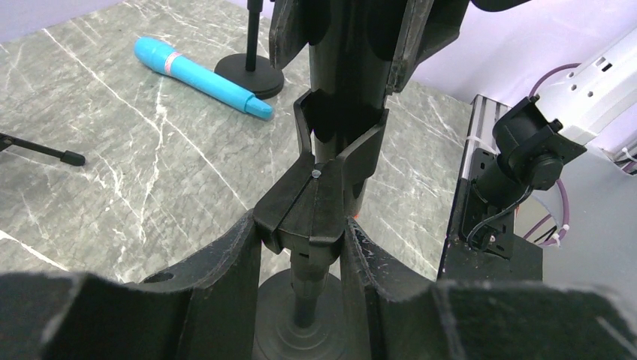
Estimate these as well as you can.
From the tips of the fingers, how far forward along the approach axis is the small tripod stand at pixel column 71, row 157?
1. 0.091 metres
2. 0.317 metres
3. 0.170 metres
3
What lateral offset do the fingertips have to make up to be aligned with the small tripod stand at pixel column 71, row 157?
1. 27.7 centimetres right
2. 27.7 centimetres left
2
